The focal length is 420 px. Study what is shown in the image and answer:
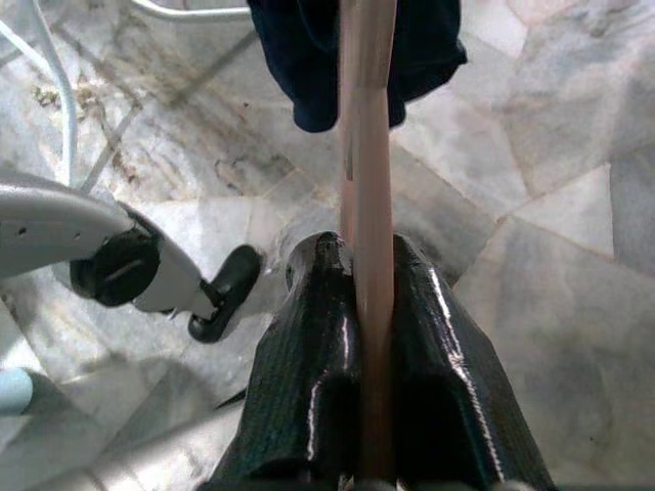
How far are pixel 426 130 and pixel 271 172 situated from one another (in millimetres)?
308

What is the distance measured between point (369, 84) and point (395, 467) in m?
0.06

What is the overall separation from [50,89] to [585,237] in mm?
1170

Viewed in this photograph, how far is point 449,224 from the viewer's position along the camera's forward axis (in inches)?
29.11

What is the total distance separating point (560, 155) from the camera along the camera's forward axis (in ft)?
2.44

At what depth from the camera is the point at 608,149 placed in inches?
28.86

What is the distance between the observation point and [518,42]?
0.81m

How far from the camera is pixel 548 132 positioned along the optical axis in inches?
29.79

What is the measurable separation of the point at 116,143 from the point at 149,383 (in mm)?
505

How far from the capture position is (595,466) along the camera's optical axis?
630mm

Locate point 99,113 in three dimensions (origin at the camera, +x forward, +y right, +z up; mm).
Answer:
(915, -505, 284)

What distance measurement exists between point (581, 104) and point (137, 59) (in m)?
0.93

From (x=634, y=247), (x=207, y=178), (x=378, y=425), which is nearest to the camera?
(x=378, y=425)

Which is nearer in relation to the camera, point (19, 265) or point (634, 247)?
point (19, 265)

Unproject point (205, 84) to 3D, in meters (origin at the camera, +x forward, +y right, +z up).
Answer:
(0.888, -0.263, 0.337)

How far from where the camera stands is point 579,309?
67.9 cm

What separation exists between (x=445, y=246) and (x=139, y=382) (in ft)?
1.97

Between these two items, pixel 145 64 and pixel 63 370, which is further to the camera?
pixel 145 64

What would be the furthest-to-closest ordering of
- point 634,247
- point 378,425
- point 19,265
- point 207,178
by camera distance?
point 207,178, point 634,247, point 19,265, point 378,425

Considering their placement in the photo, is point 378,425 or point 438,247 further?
point 438,247

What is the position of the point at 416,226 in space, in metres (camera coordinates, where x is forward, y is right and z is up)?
(0.747, 0.160, 0.026)

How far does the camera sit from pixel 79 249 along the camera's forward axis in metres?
0.35

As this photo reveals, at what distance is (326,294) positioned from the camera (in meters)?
0.06
